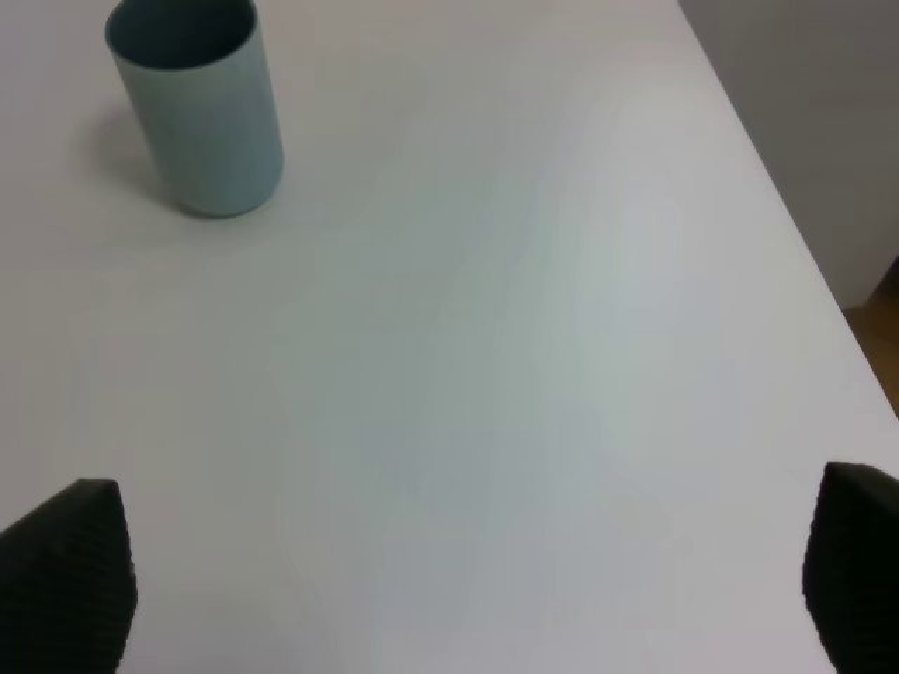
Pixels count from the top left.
Checking alignment with the teal cup at (198, 106): does the arm go left or right? Answer: Confirmed: left.
Distance of the teal cup at (198, 106) from the lens in cm? Round it. Answer: Depth: 40 cm.
